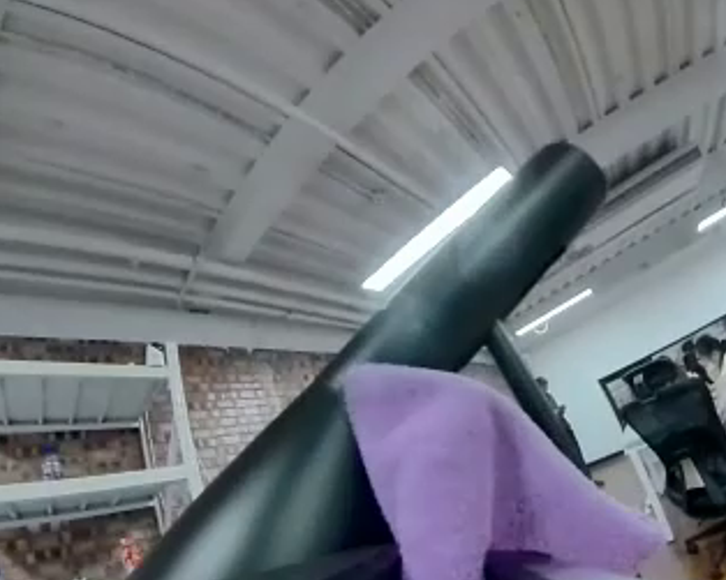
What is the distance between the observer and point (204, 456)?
183.2cm

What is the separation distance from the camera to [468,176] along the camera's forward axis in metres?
2.589

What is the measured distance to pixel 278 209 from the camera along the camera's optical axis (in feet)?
6.778

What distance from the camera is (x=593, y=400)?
4090 mm

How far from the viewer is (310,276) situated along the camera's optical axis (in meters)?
3.141

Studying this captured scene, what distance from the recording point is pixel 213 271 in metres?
2.091

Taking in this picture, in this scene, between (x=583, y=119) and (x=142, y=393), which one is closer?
(x=142, y=393)

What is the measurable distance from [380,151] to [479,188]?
726 millimetres

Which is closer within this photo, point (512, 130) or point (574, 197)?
point (574, 197)

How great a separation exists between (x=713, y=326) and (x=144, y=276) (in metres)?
5.850

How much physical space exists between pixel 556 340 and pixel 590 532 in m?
5.377

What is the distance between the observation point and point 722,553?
2.567 feet

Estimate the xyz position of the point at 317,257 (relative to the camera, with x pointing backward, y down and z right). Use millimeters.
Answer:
(-2969, -267, -369)

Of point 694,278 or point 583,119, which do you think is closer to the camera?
point 583,119

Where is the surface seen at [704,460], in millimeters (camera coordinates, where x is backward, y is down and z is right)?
(-946, 693, 1498)

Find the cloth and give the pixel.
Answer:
[454, 484]

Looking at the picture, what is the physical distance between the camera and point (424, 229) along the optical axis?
204.5 centimetres

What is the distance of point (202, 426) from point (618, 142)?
342.5cm
